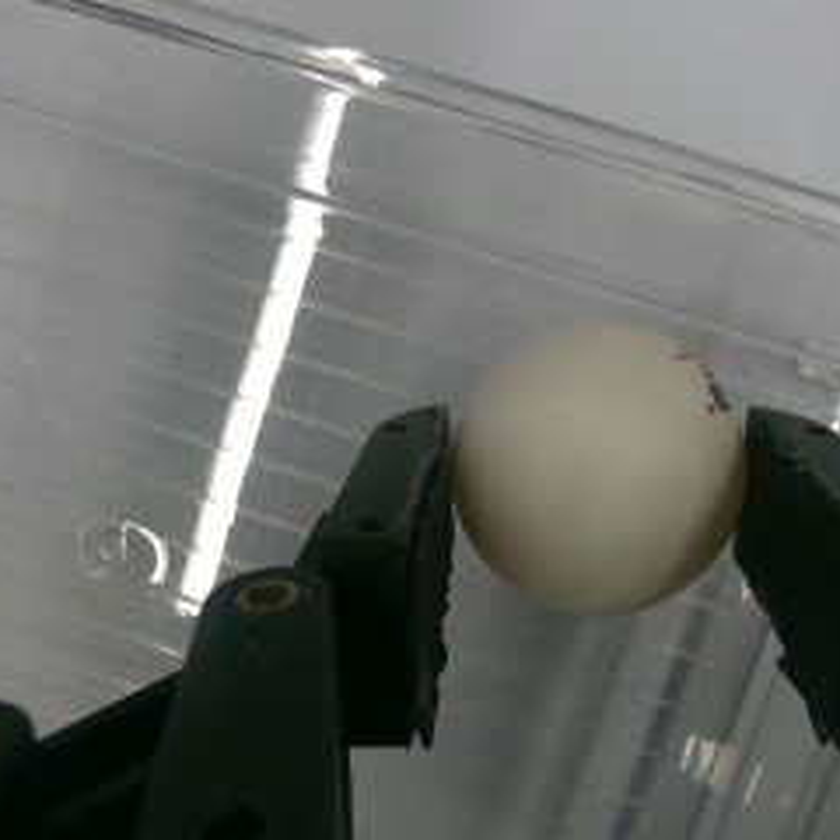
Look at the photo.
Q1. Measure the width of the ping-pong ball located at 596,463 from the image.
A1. Around 3.3 cm.

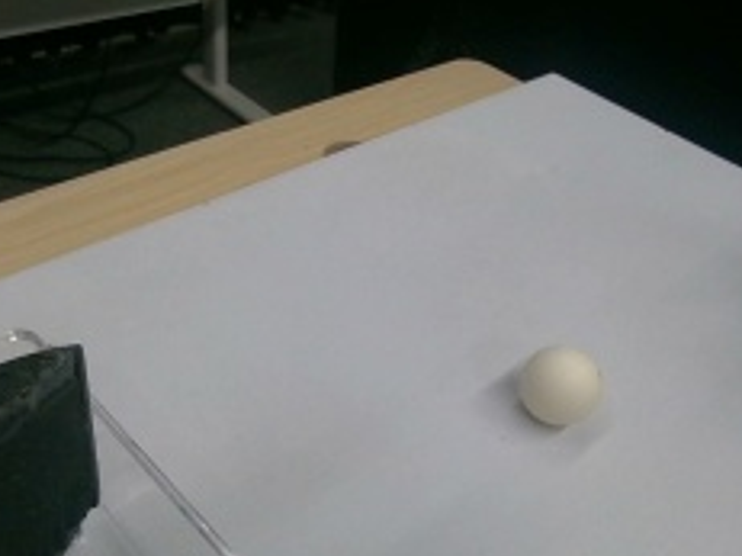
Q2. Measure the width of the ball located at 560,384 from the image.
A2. Around 3.6 cm.

